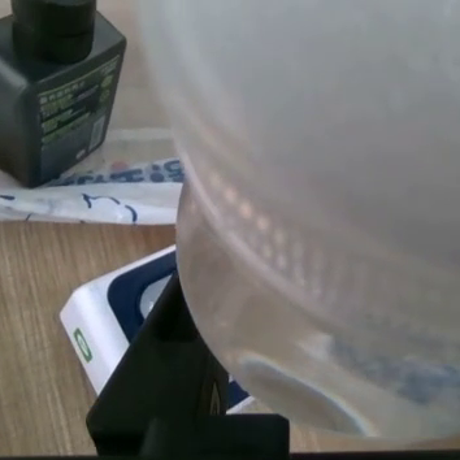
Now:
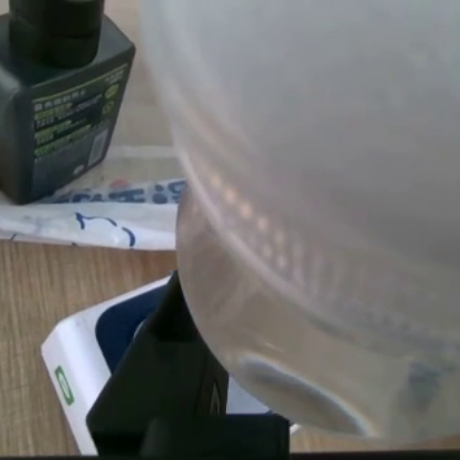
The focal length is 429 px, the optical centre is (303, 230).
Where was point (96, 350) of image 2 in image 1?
[110, 313]
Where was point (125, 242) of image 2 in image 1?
[128, 218]
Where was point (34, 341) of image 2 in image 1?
[53, 309]
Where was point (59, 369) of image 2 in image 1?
[77, 331]
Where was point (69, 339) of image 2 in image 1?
[85, 304]
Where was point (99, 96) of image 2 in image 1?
[96, 86]
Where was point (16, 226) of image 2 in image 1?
[31, 208]
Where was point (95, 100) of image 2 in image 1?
[93, 90]
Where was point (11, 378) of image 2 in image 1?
[35, 342]
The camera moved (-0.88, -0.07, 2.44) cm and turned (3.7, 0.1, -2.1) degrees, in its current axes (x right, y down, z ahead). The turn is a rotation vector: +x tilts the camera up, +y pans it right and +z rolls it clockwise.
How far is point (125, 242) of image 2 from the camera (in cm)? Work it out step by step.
Match in image 1: (128, 218)
Lens distortion: small
Corrected for the turn = (128, 218) rotated by (-3.7, -0.1, 2.1) degrees = (127, 239)
Disparity in y = 239 - 242 = -3 px, too small to triangulate
Depth ~ 20.5 cm
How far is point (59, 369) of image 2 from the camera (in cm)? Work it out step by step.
Match in image 1: (77, 331)
Lens distortion: small
Corrected for the turn = (77, 331) rotated by (-3.7, -0.1, 2.1) degrees = (68, 352)
Disparity in y = 352 - 369 = -17 px
Pixels from centre = 352 - 230 = 122 px
Depth = (focal length * move down - pixels from centre * move ahead) / disparity = (429 * (-0.07) - 122 * 2.44) / (-17) = (-30.03 - 297.68) / (-17) = -327.71 / (-17) = 19.3 cm
